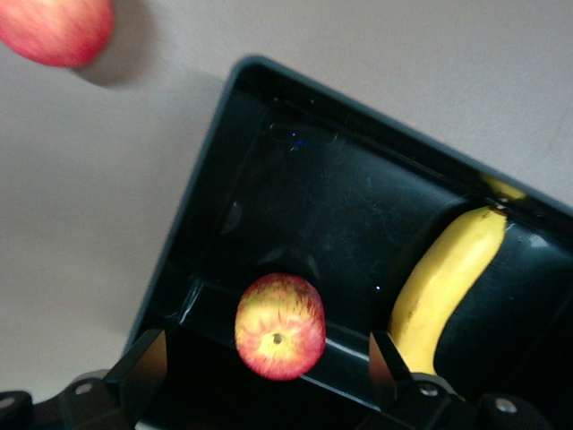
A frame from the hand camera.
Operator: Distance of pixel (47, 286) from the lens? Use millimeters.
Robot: 325 mm
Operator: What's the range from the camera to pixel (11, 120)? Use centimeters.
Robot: 28.7 cm
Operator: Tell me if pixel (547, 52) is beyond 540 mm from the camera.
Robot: no
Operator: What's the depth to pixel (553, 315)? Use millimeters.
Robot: 298 mm
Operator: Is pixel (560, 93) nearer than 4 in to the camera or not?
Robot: no
